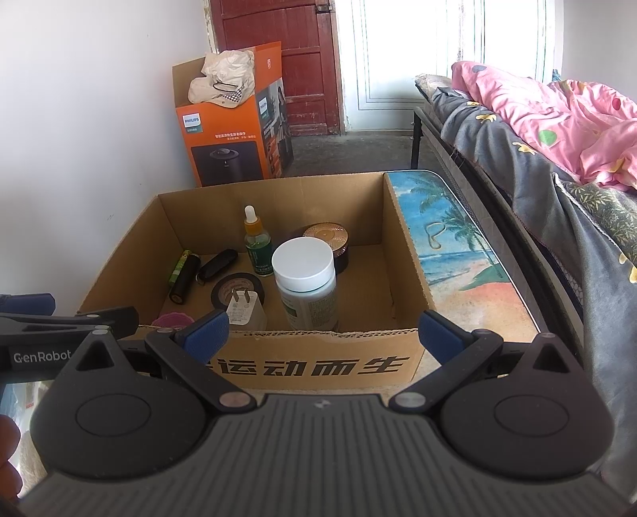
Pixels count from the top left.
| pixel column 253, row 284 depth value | 0.35 metres. |
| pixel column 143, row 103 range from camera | 1.04 metres. |
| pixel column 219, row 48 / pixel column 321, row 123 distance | 0.93 metres. |
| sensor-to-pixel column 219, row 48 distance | 1.63 metres. |
